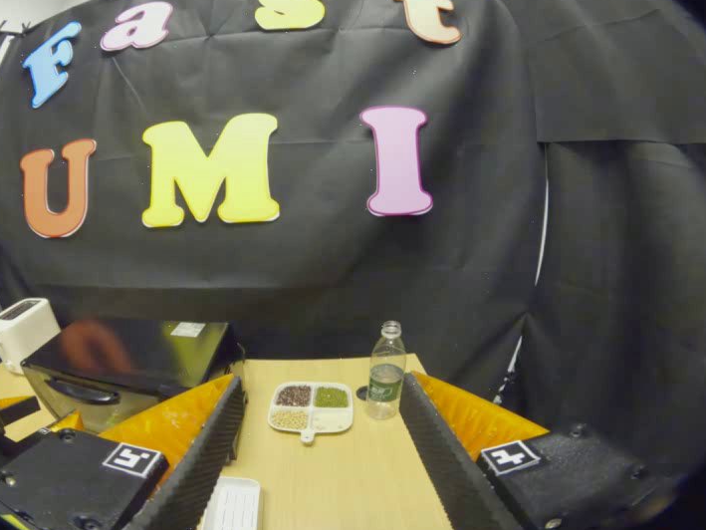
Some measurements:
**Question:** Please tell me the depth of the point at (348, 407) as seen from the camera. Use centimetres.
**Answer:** I'd say 53.7 cm.

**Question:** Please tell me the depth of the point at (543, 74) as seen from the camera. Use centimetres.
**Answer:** I'd say 57.4 cm.

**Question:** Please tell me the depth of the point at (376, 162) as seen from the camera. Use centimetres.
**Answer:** I'd say 67.8 cm.

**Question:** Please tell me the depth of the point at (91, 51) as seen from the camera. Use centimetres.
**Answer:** I'd say 46.3 cm.

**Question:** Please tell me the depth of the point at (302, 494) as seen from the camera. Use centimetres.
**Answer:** I'd say 34.8 cm.

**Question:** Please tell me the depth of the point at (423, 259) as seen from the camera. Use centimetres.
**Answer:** I'd say 74.7 cm.

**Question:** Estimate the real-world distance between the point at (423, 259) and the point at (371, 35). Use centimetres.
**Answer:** That's roughly 63.9 cm.

